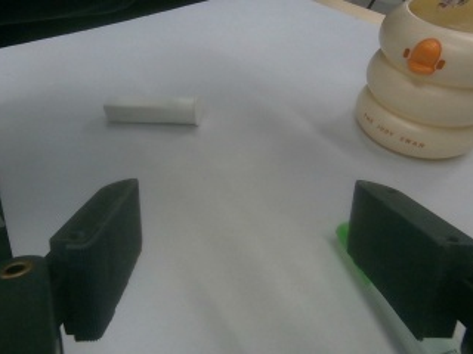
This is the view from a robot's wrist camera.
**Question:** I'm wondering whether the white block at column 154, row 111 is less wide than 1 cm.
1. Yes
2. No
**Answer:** 2

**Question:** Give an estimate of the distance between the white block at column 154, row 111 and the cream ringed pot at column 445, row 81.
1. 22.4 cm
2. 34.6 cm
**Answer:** 1

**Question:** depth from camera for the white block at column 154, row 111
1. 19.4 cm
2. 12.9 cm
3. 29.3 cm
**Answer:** 3

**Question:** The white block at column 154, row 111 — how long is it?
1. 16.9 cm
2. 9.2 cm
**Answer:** 2

